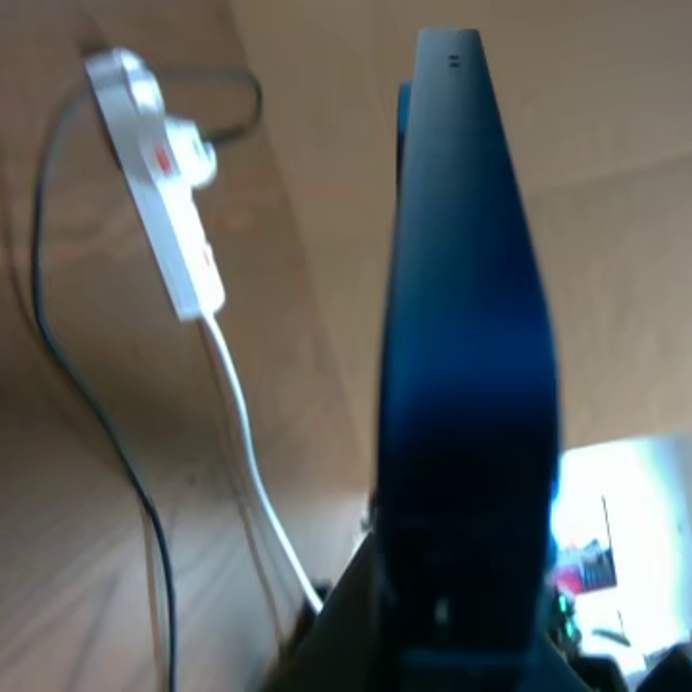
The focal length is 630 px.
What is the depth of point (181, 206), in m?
0.51
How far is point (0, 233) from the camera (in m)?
0.34
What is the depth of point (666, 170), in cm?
86.2
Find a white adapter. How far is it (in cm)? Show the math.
Location: (166, 156)
Edges: (125, 50), (222, 303)
Apparent size = sqrt((222 - 125)**2 + (303 - 50)**2) = 271 px
Real size ~ 21.0 cm
Distance from the camera = focal length * real size / apparent size = 630 * 21.0 / 271 = 48.8 cm
